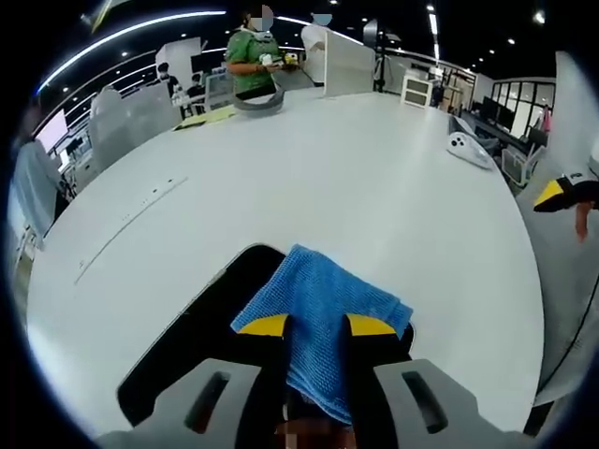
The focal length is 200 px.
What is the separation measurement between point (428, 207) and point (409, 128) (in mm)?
407

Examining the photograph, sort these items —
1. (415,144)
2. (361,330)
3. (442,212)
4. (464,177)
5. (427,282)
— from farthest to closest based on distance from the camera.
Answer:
(415,144)
(464,177)
(442,212)
(427,282)
(361,330)

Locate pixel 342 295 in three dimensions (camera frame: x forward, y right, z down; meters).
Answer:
(0.132, 0.022, 0.046)

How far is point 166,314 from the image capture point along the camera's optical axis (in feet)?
0.430

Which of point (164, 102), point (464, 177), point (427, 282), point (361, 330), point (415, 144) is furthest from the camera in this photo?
point (164, 102)

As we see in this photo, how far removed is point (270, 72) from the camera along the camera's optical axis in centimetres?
103.5

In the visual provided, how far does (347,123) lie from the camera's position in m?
0.478

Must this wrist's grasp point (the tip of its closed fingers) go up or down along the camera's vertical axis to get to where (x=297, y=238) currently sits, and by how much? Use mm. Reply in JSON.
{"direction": "up", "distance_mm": 42}

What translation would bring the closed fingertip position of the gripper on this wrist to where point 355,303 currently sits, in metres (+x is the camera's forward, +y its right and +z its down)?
(0.004, 0.034, 0.001)

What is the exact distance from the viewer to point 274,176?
276 millimetres

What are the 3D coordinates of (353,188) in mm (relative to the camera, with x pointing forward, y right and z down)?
(253, 57, -53)

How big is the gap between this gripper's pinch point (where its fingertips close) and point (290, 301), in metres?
0.011

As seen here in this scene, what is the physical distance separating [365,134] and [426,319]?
0.410 meters

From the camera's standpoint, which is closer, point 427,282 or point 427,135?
point 427,282

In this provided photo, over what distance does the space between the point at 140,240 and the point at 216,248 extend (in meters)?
0.129

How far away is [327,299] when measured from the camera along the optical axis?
126 mm

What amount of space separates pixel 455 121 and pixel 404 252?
20.20 inches

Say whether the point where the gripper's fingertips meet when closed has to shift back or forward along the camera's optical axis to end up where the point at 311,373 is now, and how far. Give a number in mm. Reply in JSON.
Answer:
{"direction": "back", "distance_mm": 31}

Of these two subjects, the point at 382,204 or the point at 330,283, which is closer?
the point at 330,283

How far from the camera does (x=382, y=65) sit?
1283mm

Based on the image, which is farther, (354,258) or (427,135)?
(427,135)

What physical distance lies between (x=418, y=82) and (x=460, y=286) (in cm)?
122.0

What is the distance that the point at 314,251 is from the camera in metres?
0.149

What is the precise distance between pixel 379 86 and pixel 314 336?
6.773 ft

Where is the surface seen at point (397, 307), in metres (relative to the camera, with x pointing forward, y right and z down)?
(0.122, 0.061, 0.055)

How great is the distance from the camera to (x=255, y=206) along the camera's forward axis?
230 millimetres

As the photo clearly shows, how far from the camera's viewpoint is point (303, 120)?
1.625 ft
